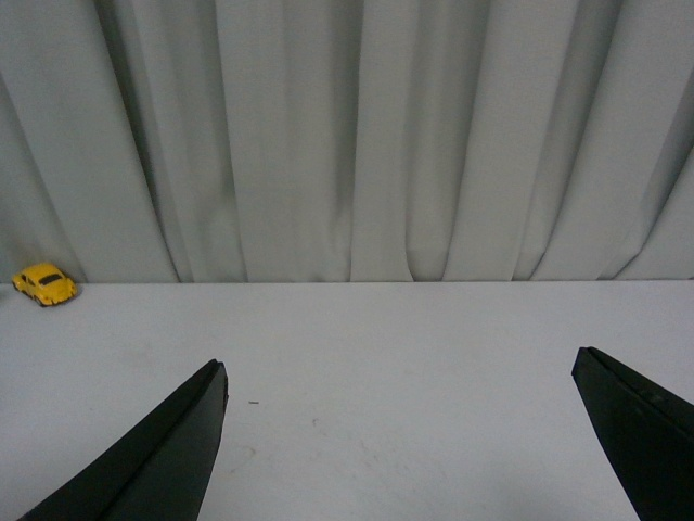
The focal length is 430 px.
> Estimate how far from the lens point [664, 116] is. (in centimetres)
about 43.9 cm
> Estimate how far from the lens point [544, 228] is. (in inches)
about 21.6 in
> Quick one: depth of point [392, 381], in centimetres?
about 44.5 cm
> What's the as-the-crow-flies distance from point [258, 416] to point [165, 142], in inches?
about 12.3 in
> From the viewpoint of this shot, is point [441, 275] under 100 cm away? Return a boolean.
true
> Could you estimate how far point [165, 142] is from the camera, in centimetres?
about 48.1 cm
